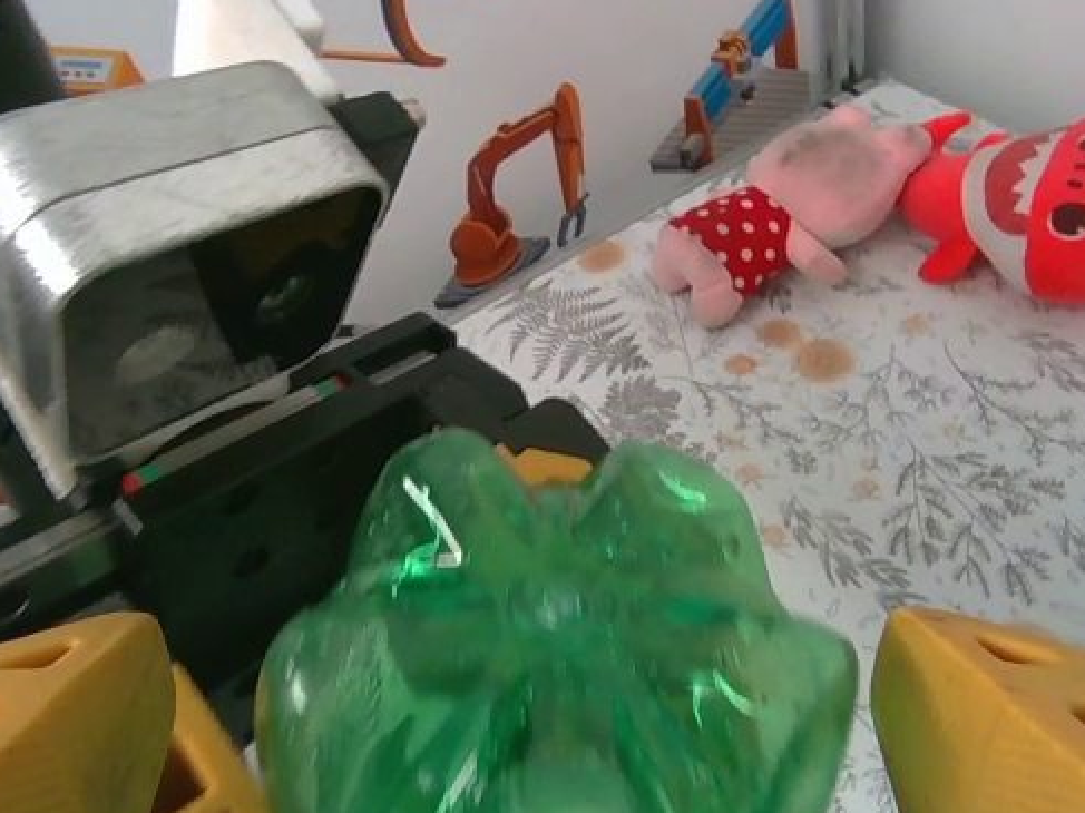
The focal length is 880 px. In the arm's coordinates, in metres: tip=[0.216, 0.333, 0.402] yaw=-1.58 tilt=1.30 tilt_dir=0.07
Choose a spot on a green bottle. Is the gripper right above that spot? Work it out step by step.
Green bottle: at (546, 678)
Spot straight below the gripper: (522, 656)
Gap right in the image ≈ 0.005 m
Gap up in the image ≈ -0.007 m
Image right, in the arm's axes = (cos(yaw), sin(yaw)) = (cos(-1.58), sin(-1.58)) = (-0.009, -1.000)
Image up, in the arm's axes = (-sin(yaw), cos(yaw)) = (1.000, -0.009)
Move = gap right × image right + gap up × image up = 0.005 × (-0.009, -1.000) + (-0.007) × (1.000, -0.009) = (-0.007, -0.005) m
Target = tip + move = (0.216, 0.333) + (-0.007, -0.005) = (0.209, 0.328) m
Length of the move = √((-0.007)² + (-0.005)²) = 0.009 m
Lined up (within 0.02 m)? 0.009 < 0.02, so yes
